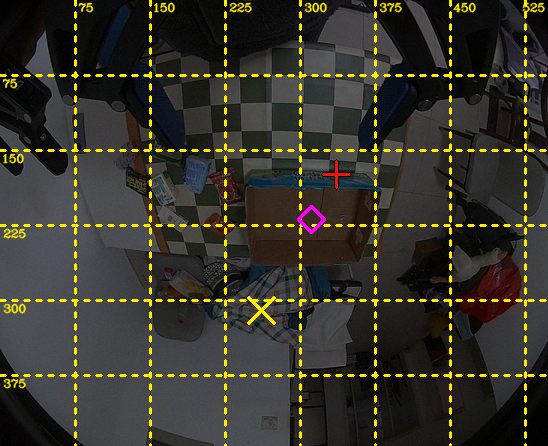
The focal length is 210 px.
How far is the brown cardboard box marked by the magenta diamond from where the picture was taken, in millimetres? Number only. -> 620
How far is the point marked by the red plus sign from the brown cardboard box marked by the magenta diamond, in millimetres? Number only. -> 164
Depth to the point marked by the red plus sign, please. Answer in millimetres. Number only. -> 514
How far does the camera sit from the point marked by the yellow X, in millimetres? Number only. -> 1106
